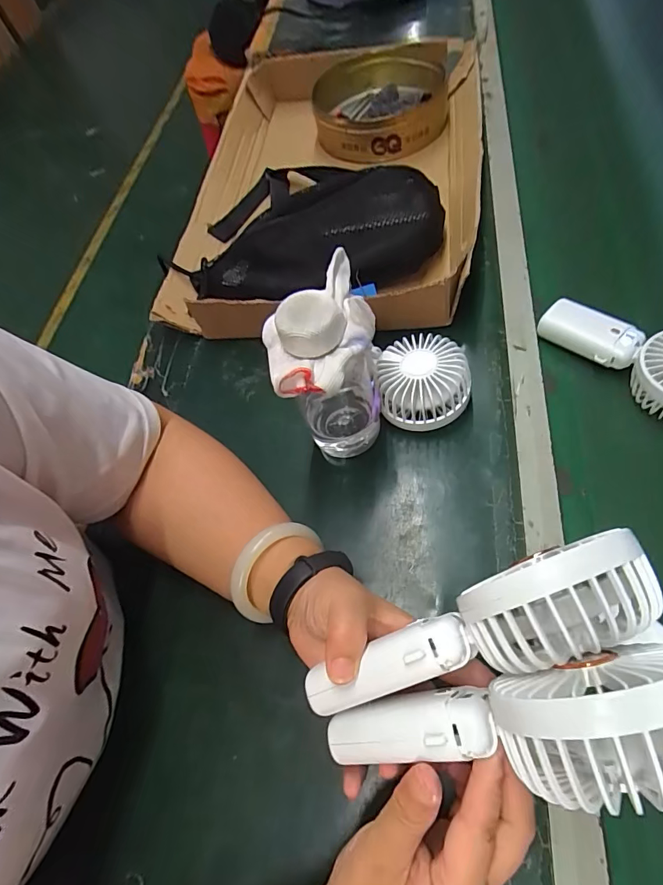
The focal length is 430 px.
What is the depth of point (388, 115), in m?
0.577
